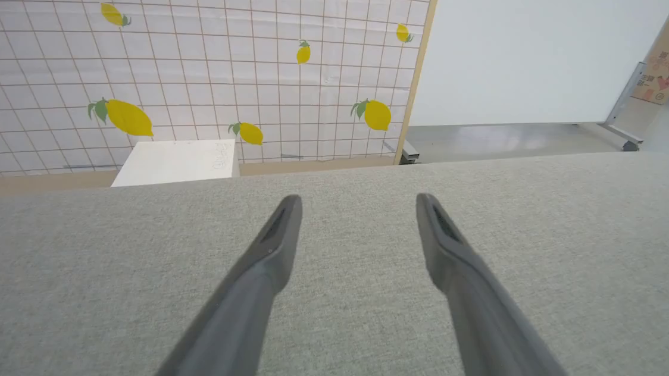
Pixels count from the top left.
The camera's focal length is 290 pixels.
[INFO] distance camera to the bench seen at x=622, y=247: 21.3 cm.
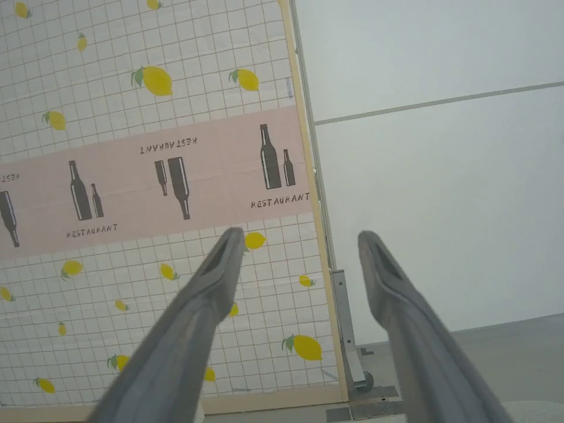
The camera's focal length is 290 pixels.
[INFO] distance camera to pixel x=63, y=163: 89.6 cm.
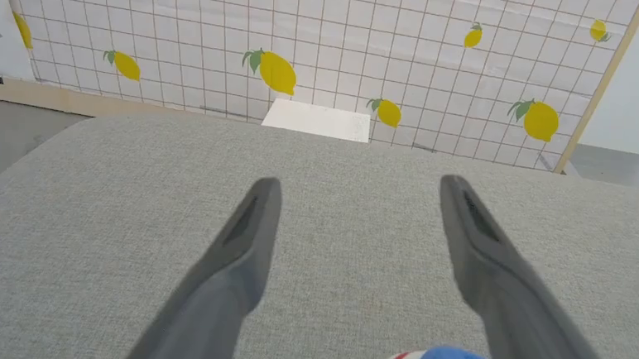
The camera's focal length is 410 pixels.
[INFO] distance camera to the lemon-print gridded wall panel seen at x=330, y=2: 77.3 cm.
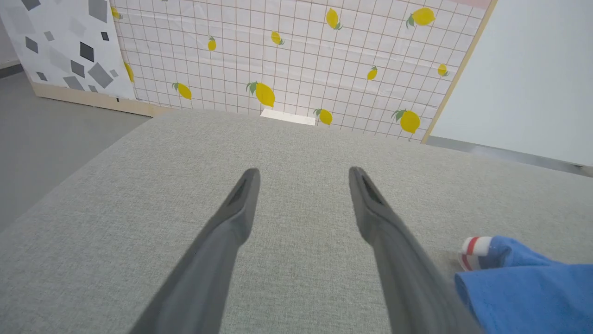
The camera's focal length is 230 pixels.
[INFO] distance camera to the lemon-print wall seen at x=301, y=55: 80.6 cm.
